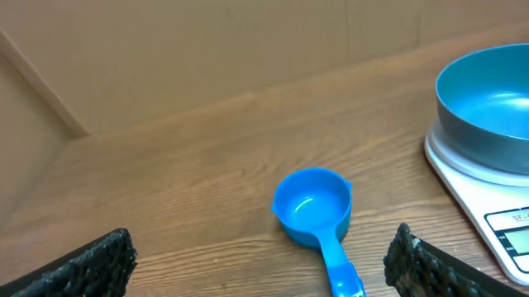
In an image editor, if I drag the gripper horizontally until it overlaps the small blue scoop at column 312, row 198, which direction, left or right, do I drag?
Right.
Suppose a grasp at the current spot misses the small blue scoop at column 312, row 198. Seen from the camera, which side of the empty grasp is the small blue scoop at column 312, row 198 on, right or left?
Right.
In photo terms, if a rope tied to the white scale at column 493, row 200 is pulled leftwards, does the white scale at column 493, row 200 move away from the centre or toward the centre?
Toward the centre.
